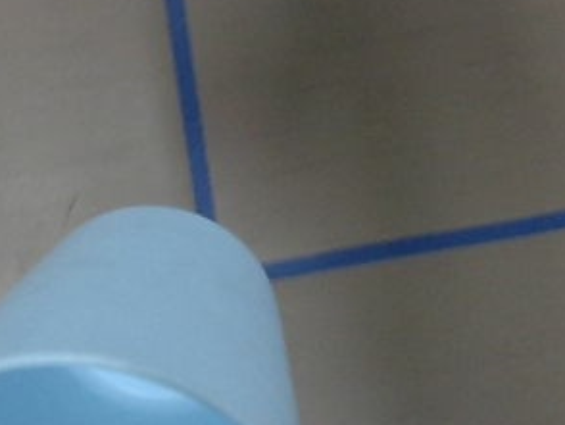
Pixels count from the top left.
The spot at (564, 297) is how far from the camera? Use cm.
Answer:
Roughly 53.3 centimeters.
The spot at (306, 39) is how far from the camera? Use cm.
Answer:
Roughly 51.2 centimeters.
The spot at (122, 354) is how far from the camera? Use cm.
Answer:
Roughly 13.6 centimeters.
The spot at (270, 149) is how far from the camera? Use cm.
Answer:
Roughly 50.5 centimeters.
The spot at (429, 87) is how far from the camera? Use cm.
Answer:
Roughly 52.3 centimeters.
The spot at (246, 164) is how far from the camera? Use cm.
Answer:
Roughly 50.2 centimeters.
